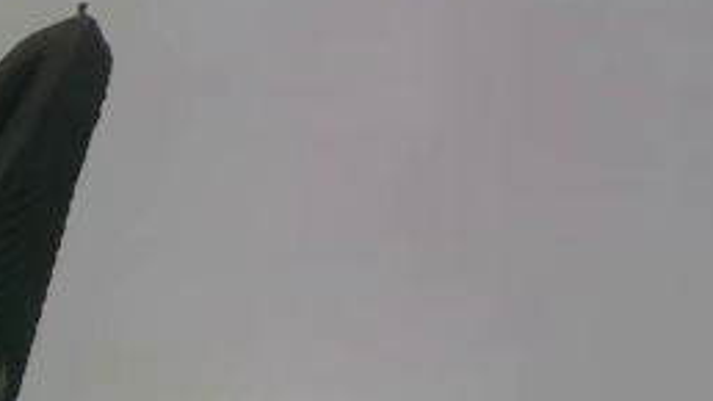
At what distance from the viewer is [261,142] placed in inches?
12.09

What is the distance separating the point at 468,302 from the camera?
0.265 metres

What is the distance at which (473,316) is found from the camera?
263 millimetres

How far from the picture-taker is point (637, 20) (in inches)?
13.80

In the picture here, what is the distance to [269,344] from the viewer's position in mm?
257

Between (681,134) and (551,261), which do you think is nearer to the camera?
(551,261)

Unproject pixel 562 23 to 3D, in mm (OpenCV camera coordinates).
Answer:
(82, -70, 349)

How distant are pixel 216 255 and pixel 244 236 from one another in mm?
11

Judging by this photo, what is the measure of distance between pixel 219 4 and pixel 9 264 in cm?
27.8

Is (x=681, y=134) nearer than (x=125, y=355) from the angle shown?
No

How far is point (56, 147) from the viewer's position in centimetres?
10.5

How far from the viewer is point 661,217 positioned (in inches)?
11.26

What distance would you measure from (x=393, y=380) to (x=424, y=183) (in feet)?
0.233

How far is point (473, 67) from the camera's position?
33.2 centimetres

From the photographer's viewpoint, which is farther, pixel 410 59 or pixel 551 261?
pixel 410 59

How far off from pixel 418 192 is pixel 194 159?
76 mm

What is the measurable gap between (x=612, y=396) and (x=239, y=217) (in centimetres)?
12.2

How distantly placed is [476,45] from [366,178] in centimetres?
8.0

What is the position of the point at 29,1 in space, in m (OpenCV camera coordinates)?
(-0.133, -0.081, 0.359)

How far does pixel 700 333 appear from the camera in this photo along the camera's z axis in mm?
258

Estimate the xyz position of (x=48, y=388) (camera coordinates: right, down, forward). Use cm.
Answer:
(-8.2, 5.0, 24.9)
